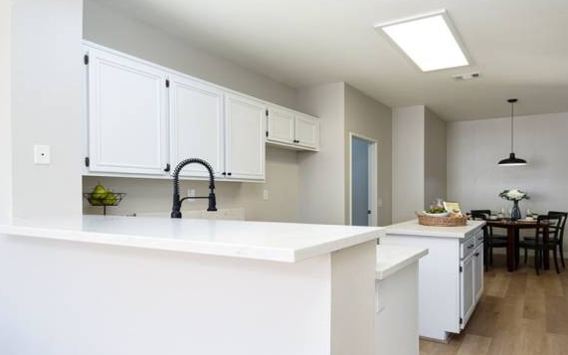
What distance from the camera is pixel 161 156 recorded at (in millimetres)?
2803

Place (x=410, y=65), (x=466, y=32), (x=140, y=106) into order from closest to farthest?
(x=140, y=106) → (x=466, y=32) → (x=410, y=65)

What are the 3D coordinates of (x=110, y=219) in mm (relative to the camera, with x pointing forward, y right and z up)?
(1938, -836, -210)

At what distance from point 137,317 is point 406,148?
5.32 m

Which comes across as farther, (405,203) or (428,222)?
(405,203)

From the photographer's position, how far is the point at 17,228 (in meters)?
1.63

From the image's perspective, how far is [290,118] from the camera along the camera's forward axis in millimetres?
4302

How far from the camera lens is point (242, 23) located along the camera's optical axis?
322cm

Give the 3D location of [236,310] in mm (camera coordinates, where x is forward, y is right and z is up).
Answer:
(1296, -159, -462)

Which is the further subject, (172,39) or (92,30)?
(172,39)

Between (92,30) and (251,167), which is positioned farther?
(251,167)

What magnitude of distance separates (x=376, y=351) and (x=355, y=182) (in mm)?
3945

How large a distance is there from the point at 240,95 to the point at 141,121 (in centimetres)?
111

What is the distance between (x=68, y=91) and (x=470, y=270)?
3.27 m

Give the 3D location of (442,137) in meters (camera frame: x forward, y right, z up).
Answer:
(7.10, 3.14, 0.78)

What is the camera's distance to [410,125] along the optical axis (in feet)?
19.9

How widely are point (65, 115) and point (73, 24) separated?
0.57 m

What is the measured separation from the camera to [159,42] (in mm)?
3449

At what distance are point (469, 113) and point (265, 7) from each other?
5.09 m

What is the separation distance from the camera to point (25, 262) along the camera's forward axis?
2123 mm

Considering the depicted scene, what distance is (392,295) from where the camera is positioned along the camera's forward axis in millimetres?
1617

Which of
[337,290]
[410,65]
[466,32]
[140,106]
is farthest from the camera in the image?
[410,65]

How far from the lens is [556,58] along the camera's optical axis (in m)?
3.69
